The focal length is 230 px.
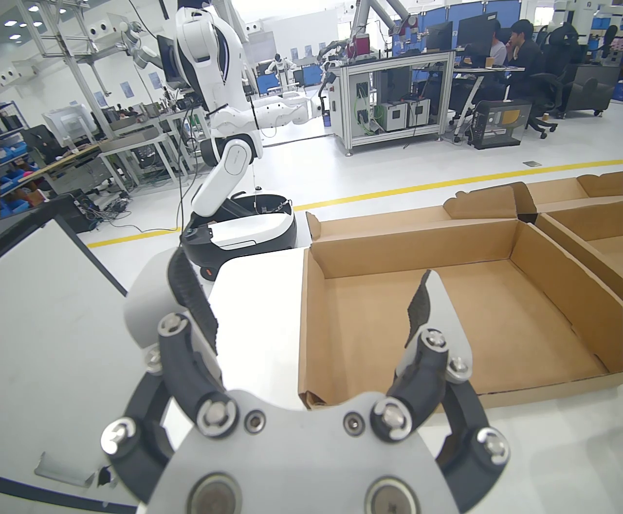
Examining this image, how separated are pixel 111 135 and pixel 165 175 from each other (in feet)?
2.76

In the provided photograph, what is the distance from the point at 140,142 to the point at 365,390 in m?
3.75

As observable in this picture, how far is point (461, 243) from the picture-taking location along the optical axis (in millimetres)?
345

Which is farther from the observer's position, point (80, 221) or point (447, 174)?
point (80, 221)

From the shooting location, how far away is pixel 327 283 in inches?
14.89

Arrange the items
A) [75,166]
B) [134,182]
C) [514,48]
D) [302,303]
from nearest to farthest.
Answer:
[302,303], [514,48], [75,166], [134,182]

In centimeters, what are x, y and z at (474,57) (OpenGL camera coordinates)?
(185.7, 219.5, -229.6)

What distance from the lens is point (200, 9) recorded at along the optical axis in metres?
0.84

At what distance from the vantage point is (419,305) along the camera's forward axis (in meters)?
0.11

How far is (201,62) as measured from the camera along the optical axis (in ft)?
2.76

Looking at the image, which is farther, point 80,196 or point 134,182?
point 134,182

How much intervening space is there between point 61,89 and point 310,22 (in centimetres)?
458.7

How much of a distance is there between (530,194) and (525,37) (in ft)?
11.85

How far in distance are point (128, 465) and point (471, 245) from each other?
0.42 m

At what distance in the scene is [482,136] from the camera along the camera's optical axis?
2383mm

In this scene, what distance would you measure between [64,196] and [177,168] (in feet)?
4.67

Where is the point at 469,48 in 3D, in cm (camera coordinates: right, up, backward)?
(179.4, 228.5, -228.2)

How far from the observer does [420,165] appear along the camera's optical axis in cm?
234.8

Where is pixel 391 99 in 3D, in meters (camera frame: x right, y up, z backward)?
(1.095, 1.998, -2.803)

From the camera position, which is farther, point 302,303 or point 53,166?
point 53,166

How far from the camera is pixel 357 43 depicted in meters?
2.41

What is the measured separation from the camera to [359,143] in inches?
110.85

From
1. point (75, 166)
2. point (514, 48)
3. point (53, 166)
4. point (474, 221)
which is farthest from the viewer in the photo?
point (75, 166)
